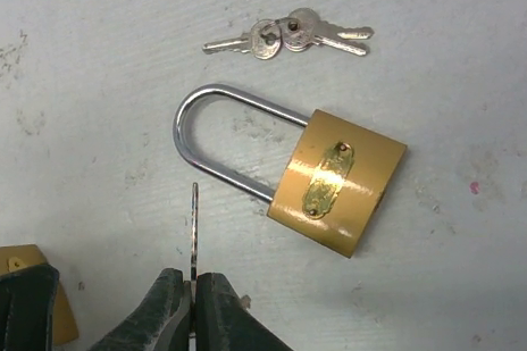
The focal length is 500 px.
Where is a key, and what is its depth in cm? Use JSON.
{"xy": [307, 31], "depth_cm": 24.2}
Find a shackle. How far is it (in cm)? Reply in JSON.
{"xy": [207, 165], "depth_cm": 25.9}
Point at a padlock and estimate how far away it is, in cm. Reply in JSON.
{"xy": [324, 199], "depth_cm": 22.8}
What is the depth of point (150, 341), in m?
0.089
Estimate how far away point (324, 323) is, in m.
0.244
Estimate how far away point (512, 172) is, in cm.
21.0
